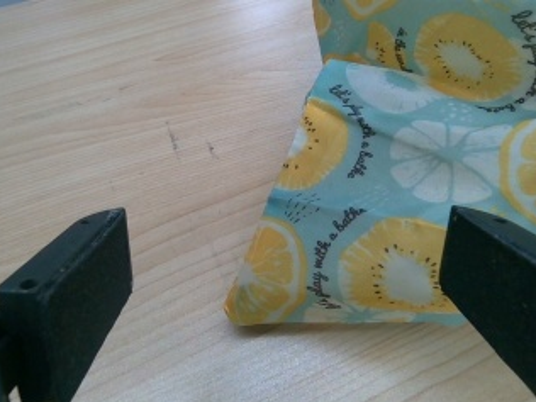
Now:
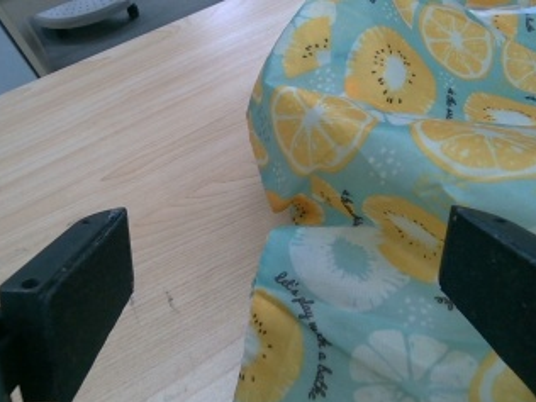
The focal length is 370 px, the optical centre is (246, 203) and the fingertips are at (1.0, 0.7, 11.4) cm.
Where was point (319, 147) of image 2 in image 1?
out of view
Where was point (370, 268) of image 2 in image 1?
[418, 87]
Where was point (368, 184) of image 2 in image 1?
[425, 5]
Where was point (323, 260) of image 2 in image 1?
[376, 78]
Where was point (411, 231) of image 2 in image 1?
[458, 63]
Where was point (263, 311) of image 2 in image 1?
[314, 115]
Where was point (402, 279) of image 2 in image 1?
[446, 96]
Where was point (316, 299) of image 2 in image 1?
[365, 105]
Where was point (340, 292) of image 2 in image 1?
[389, 98]
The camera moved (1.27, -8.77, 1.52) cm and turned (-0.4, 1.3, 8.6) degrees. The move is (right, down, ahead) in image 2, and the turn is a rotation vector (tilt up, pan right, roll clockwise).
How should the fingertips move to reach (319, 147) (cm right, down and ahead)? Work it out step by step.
Same point in image 1: out of view, so can't triangulate
Depth ≈ 15.5 cm
Right of the camera = (x − centre x) × depth ÷ focal length = (319 − 246) × 15.5 ÷ 370 = 3.1 cm
Down from the camera = (y − centre y) × depth ÷ focal length = (147 − 203) × 15.5 ÷ 370 = -2.3 cm
Offset = (right, down, depth) − fingertips = (3.1, -2.3, 15.5) − (1.0, 0.7, 11.4) = (2.1, -3.0, 4.1) cm
If I closed now, would that point be between the fingertips? no
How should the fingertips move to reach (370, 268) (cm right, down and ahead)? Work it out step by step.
Same point in image 1: (418, 87)
Lens distortion: small
Corrected for the turn = (418, 87) rotated by (0.4, -1.3, -8.6) degrees = (389, 62)
Parallax in y = 62 − 268 = -206 px
Pixels from centre = 62 − 203 = -141 px
Depth = (focal length × move down − pixels from centre × move ahead) ÷ parallax = (370 × (-8.77) − (-141) × 1.52) ÷ (-206) = (-3244.9 − (-214.32)) ÷ (-206) = -3030.58 ÷ (-206) = 14.7 cm
Right of the camera = (x − centre x) × depth ÷ focal length = (370 − 246) × 14.7 ÷ 370 = 4.9 cm
Down from the camera = (y − centre y) × depth ÷ focal length = (268 − 203) × 14.7 ÷ 370 = 2.6 cm
Offset = (right, down, depth) − fingertips = (4.9, 2.6, 14.7) − (1.0, 0.7, 11.4) = (3.9, 1.9, 3.3) cm
If I closed now, would that point be between the fingertips? no
